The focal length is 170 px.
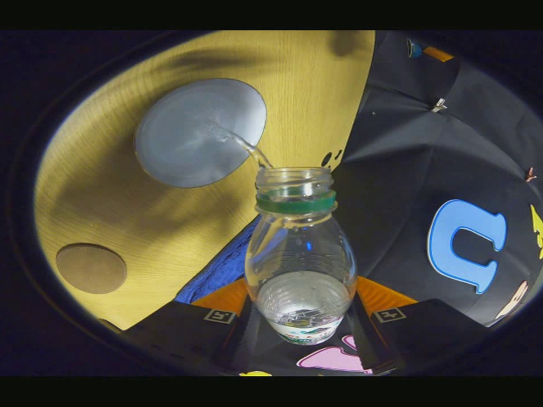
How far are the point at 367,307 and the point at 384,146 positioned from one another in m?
0.567

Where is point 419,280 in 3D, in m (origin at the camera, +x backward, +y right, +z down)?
(-0.230, 0.325, 0.195)

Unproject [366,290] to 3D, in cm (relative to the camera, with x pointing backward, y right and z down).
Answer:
(-9.0, 6.3, 6.8)

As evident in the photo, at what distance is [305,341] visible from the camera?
0.303ft

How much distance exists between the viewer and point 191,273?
0.244m

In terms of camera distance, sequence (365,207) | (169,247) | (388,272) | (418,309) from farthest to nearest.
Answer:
(365,207) > (388,272) > (169,247) > (418,309)

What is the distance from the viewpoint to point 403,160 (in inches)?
15.25

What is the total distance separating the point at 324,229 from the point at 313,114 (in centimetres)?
28.1

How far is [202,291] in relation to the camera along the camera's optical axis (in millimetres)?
266

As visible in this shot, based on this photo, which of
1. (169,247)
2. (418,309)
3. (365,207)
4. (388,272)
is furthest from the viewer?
(365,207)

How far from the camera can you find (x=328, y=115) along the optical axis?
30.5 cm

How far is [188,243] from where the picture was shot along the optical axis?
21.5 centimetres

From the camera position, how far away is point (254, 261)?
3.60 inches

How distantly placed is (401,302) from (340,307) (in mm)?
41

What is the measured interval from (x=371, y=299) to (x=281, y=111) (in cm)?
26.5

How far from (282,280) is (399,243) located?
384mm

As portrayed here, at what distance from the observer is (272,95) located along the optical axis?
0.179 m

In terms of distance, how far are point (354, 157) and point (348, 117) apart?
18.5 centimetres

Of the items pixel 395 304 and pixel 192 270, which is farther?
pixel 192 270

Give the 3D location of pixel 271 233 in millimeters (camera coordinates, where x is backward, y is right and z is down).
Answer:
(-87, 0, 17)

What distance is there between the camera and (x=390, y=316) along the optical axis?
5.0 centimetres

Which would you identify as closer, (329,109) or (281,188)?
(281,188)

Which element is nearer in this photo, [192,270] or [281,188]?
[281,188]
